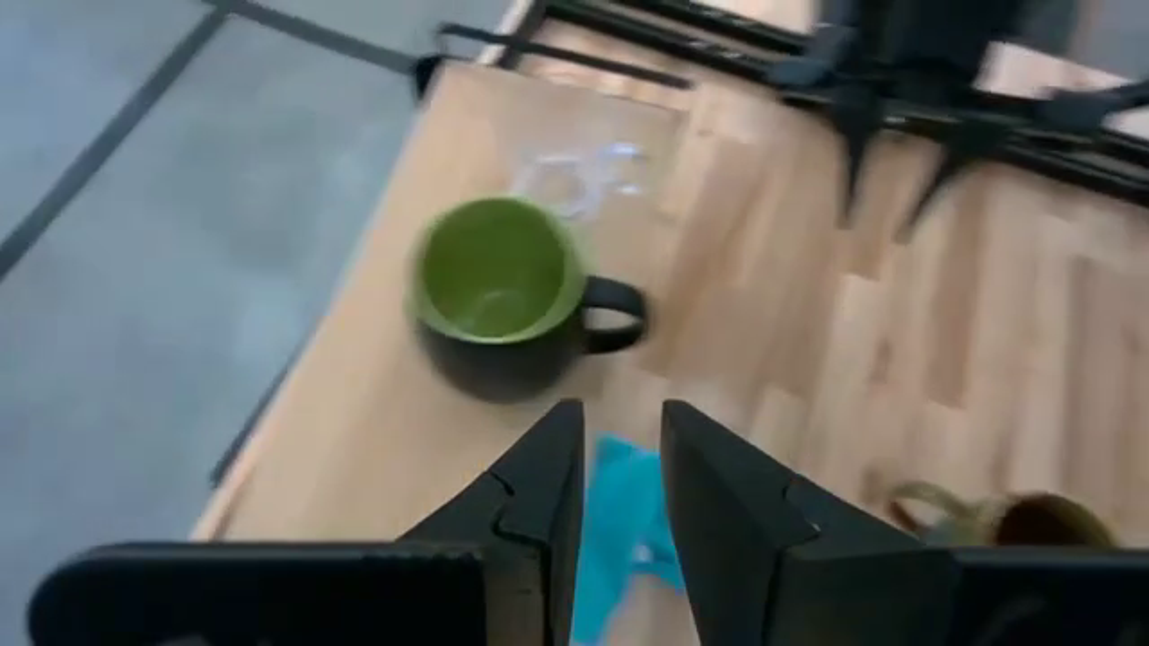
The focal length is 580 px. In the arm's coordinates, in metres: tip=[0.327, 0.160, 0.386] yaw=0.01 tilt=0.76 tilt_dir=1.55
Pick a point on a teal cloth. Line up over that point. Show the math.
Teal cloth: at (629, 544)
Spot straight below the gripper: (582, 547)
Offset right in the image ≈ 0.036 m
Offset up in the image ≈ 0.001 m
Image right, in the arm's axes = (cos(yaw), sin(yaw)) = (cos(0.01), sin(0.01)) = (1.000, 0.010)
Image up, in the arm's axes = (-sin(yaw), cos(yaw)) = (-0.010, 1.000)
Move = offset right × image right + offset up × image up = 0.036 × (1.000, 0.010) + 0.001 × (-0.010, 1.000) = (0.036, 0.001) m
Goal = tip + move = (0.327, 0.160) + (0.036, 0.001) = (0.363, 0.161) m
Distance to move = √(0.036² + 0.001²) = 0.036 m
Lined up to begin with (within 0.02 m)? 0.036 ≥ 0.02, so no
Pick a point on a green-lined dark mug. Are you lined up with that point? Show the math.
Green-lined dark mug: at (480, 261)
Spot straight below the gripper: (582, 547)
Offset right in the image ≈ -0.065 m
Offset up in the image ≈ 0.149 m
Image right, in the arm's axes = (cos(yaw), sin(yaw)) = (cos(0.01), sin(0.01)) = (1.000, 0.010)
Image up, in the arm's axes = (-sin(yaw), cos(yaw)) = (-0.010, 1.000)
Move = offset right × image right + offset up × image up = -0.065 × (1.000, 0.010) + 0.149 × (-0.010, 1.000) = (-0.066, 0.148) m
Goal = tip + move = (0.327, 0.160) + (-0.066, 0.148) = (0.261, 0.308) m
Distance to move = √((-0.066)² + 0.148²) = 0.162 m
Lined up (within 0.02 m)? 0.162 ≥ 0.02, so no
